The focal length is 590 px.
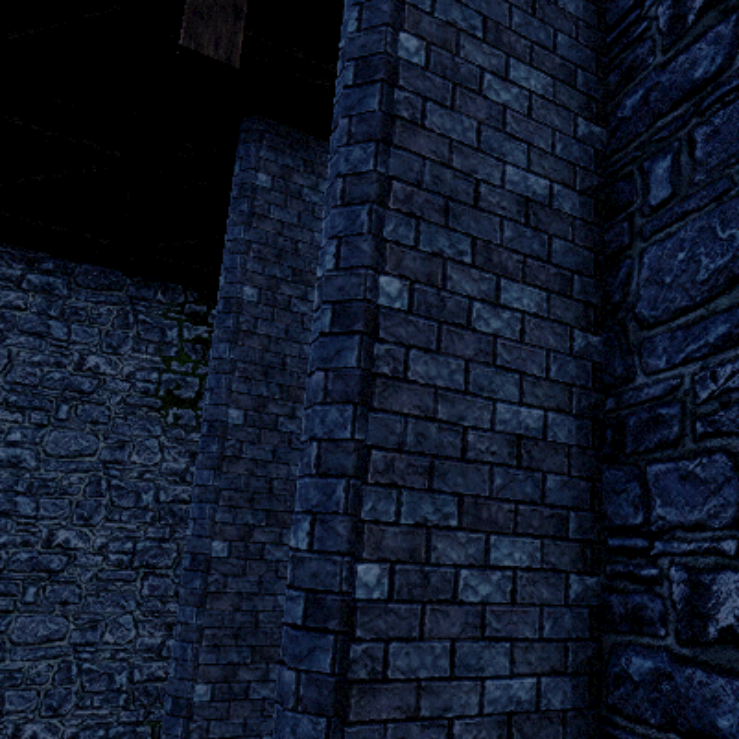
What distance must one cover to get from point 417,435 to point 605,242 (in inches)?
78.1

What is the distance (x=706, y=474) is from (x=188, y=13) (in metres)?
4.10

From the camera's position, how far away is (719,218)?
10.5 feet

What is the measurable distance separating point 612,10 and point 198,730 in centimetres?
734

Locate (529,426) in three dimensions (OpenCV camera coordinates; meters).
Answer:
(0.94, 0.35, 3.39)

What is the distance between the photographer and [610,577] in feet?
10.8

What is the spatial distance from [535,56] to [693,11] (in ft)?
3.03

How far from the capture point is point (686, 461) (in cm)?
302

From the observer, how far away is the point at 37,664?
1042 centimetres

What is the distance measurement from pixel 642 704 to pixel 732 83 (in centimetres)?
338

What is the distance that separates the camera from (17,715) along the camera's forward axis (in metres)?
10.1

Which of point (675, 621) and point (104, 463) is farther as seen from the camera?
point (104, 463)

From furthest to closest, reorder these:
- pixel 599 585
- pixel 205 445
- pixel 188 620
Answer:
pixel 205 445 > pixel 188 620 > pixel 599 585

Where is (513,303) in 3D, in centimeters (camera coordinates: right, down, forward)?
(86, -37, 355)

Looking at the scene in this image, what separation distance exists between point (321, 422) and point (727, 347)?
210 cm

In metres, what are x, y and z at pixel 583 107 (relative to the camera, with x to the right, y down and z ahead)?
(1.45, -1.74, 4.19)

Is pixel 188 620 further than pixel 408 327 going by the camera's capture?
Yes

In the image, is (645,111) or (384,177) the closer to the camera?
(384,177)

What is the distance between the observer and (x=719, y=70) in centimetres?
344

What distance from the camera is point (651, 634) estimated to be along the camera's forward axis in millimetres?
2952

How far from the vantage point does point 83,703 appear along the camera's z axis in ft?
34.5

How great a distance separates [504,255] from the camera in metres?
3.60

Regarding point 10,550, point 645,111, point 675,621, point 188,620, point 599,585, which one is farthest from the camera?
point 10,550
